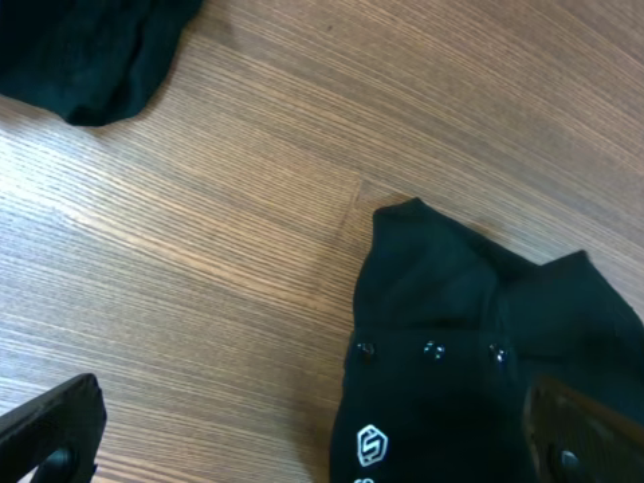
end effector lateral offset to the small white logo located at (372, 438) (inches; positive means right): +1.3
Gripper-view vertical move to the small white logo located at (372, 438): down
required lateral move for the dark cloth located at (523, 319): right
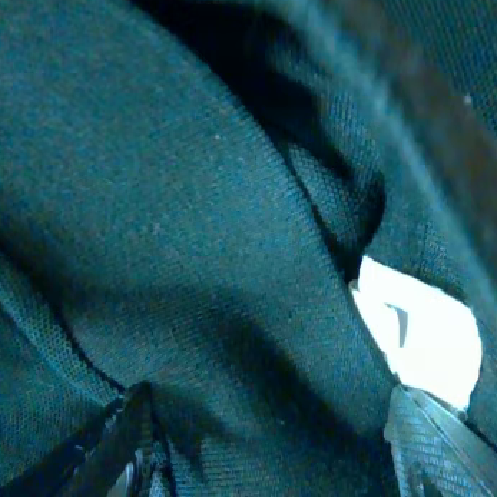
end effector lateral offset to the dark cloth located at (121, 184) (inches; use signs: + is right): -1.4
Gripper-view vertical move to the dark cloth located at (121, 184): up
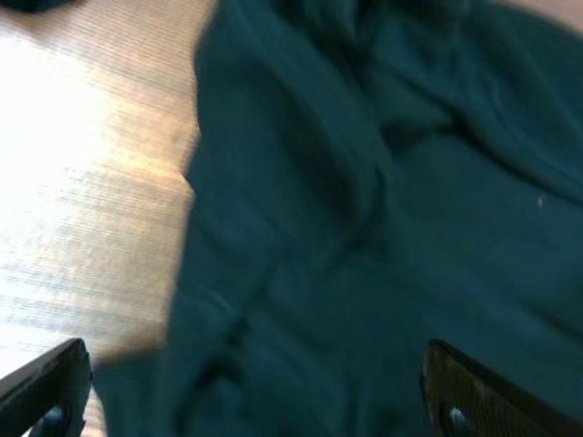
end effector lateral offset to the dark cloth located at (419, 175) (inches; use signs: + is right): +4.0
